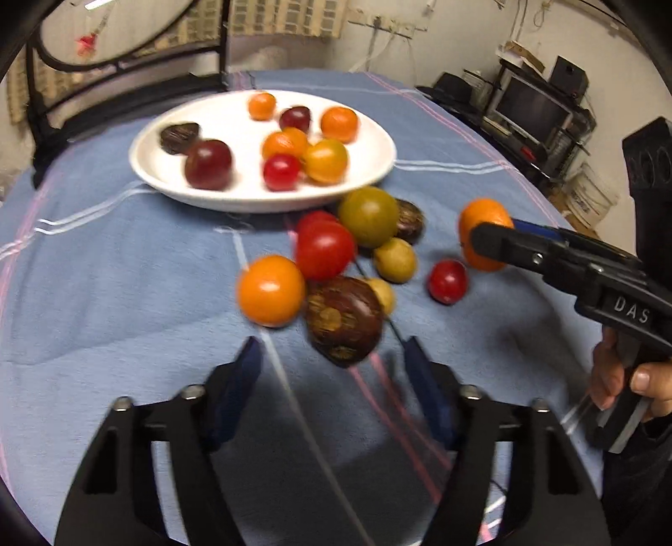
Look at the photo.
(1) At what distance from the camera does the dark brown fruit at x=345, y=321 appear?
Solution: 12 cm
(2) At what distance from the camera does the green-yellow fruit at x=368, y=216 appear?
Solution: 15 cm
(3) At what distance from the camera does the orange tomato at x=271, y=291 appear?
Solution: 12 cm
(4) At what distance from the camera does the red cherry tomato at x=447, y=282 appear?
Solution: 15 cm
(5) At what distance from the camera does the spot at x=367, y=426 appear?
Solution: 11 cm
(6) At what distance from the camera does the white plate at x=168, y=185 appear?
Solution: 13 cm
